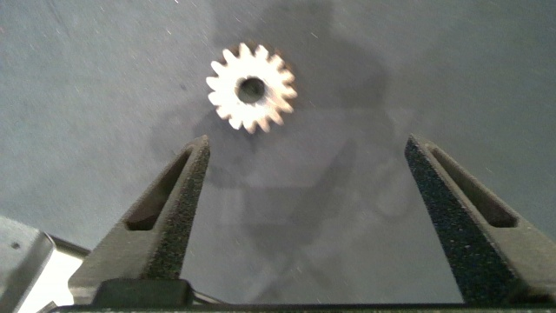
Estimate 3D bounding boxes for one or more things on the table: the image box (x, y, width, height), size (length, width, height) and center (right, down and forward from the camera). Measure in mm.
metal gear: [206, 43, 91, 91], [40, 40, 24], [-13, -37, 146] mm

